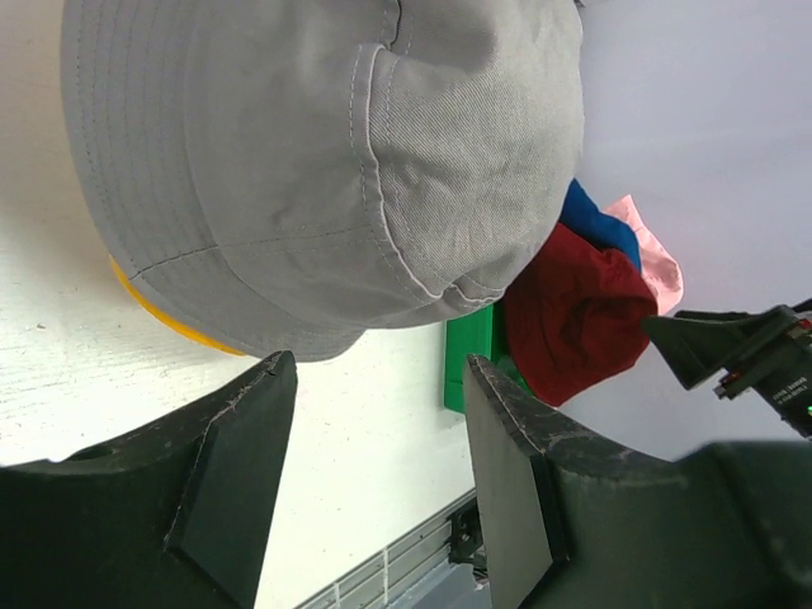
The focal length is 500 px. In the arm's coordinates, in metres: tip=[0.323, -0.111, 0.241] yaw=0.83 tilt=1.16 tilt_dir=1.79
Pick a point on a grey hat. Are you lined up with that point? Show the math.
Grey hat: pixel (317, 165)
Where the gripper would land if lowered straight down: (85, 328)
Error right in the image ≈ -0.001 m
Error up in the image ≈ 0.062 m
Image right, in the arm's axes = (cos(yaw), sin(yaw)) = (cos(0.83), sin(0.83)) = (0.675, 0.738)
Image up, in the arm's axes = (-sin(yaw), cos(yaw)) = (-0.738, 0.675)
Move = error right × image right + error up × image up = -0.001 × (0.675, 0.738) + 0.062 × (-0.738, 0.675) = (-0.046, 0.041) m
New position = tip + move = (0.323, -0.111) + (-0.046, 0.041) = (0.277, -0.070) m
Distance to move = √((-0.046)² + 0.041²) = 0.062 m
Lined up (within 0.02 m)? 0.062 ≥ 0.02, so no
